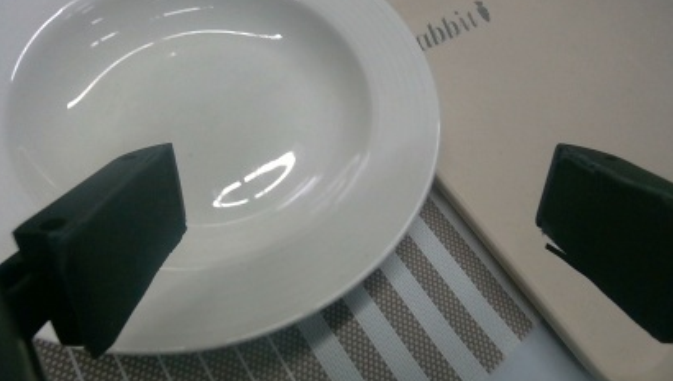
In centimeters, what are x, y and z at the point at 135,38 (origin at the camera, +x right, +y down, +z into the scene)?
(-10.5, -8.0, 18.6)

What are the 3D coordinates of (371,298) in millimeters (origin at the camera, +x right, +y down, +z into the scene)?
(16, 48, 161)

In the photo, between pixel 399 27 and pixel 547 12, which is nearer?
pixel 399 27

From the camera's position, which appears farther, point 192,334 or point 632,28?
point 632,28

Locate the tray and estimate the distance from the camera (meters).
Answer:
[522, 97], 0.220 meters

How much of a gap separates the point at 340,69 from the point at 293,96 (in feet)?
0.095

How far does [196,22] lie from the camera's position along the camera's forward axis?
195mm

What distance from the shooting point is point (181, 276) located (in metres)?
0.126

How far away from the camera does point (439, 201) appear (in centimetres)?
18.7

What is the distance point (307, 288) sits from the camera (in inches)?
4.93

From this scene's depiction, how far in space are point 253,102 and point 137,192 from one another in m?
0.128

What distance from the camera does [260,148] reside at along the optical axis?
17.7 centimetres

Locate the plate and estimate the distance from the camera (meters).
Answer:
(212, 146), 0.173 meters

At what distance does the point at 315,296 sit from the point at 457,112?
0.466ft

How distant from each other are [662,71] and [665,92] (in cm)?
2.0

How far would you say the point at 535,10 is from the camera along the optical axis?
25.4cm

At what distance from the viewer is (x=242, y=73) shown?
0.631 feet

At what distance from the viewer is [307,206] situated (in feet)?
0.531

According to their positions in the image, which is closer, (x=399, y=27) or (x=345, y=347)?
(x=345, y=347)
